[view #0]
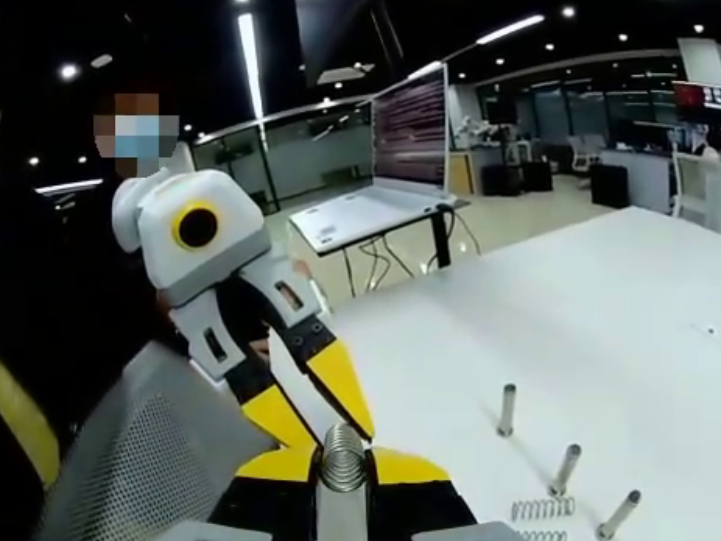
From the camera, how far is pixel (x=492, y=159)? 14.7ft
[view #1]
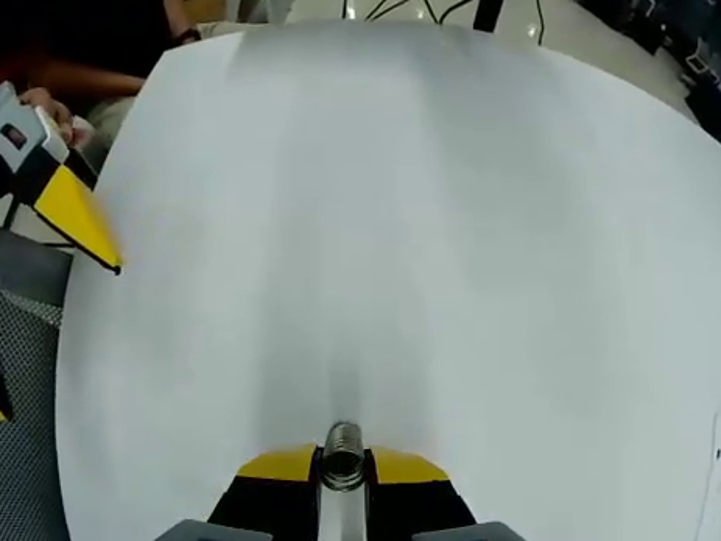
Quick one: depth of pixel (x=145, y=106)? 0.8ft
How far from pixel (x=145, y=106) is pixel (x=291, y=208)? 0.7ft
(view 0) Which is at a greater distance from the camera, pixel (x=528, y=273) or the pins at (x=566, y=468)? Pixel (x=528, y=273)
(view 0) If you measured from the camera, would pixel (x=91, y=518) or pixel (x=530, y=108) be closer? Pixel (x=91, y=518)
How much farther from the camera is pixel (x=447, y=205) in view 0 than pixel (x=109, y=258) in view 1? 1.5ft
